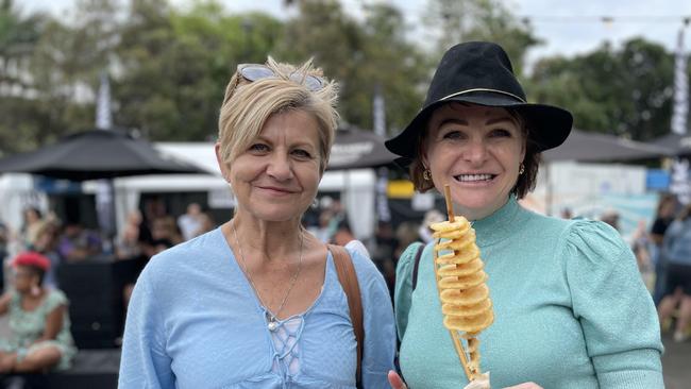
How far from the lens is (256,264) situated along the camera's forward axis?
85.6 inches

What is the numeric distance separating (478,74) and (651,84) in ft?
157

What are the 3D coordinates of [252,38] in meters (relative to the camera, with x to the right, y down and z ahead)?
(-5.60, -9.37, 41.34)

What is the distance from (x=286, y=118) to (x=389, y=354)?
846 millimetres

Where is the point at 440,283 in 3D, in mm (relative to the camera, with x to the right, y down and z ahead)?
(243, 227, 1758)

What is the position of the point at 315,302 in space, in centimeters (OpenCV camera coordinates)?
(-9, 33, 213)

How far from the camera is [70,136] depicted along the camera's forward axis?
9562 mm

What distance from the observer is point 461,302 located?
1.70 meters

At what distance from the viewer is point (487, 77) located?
6.61 ft

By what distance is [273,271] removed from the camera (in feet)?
7.18

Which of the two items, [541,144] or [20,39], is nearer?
[541,144]

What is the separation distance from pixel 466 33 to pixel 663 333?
23.5 m

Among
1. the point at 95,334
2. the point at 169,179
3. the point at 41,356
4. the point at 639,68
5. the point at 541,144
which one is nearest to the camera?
the point at 541,144

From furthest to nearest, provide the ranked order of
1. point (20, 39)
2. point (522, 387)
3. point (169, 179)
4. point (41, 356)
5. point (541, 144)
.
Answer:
point (20, 39), point (169, 179), point (41, 356), point (541, 144), point (522, 387)

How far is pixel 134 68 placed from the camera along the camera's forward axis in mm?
28438

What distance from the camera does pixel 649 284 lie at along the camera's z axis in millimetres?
13367

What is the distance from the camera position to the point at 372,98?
1123 inches

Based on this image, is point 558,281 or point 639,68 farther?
point 639,68

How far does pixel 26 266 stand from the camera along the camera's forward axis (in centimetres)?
652

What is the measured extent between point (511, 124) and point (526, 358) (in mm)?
673

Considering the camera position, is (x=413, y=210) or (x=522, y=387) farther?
(x=413, y=210)

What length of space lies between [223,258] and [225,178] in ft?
0.86

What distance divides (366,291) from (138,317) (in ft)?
2.33
